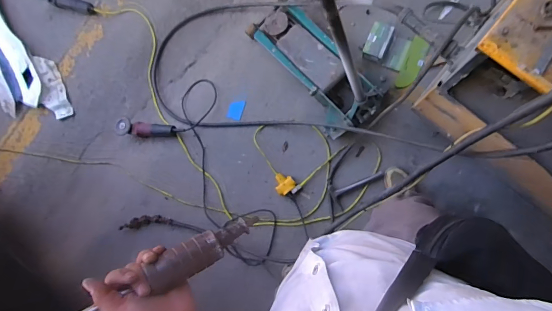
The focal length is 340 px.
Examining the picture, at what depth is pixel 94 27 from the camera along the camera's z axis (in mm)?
1643

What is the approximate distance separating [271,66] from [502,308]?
1.329 metres

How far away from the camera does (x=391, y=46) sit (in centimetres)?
133.4

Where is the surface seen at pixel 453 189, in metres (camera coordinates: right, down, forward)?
(0.705, 0.137, 1.293)

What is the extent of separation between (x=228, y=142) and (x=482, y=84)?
0.973 m

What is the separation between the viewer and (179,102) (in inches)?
60.71

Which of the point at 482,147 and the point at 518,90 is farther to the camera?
the point at 482,147

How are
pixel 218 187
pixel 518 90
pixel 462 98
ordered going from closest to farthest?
pixel 518 90 → pixel 462 98 → pixel 218 187

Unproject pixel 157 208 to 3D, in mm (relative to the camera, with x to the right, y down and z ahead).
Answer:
(-513, 234, 1500)

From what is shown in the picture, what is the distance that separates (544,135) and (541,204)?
0.505 meters

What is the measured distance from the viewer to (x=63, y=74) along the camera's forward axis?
1.642m

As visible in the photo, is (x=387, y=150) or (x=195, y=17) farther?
(x=195, y=17)

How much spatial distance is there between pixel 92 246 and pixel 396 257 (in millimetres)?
1422

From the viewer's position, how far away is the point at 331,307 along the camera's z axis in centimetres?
32.2

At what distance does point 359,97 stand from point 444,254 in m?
0.838

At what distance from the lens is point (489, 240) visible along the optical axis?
1.174ft

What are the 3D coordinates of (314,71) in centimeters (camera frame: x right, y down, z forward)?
(15.1, -32.1, 131.4)

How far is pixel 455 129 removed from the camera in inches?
41.46

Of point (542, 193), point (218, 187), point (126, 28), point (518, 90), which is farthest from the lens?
point (126, 28)

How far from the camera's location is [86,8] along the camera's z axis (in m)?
1.644

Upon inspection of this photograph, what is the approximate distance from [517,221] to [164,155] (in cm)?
145.4

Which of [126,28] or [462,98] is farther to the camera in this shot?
[126,28]

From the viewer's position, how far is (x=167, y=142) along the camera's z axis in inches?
59.78
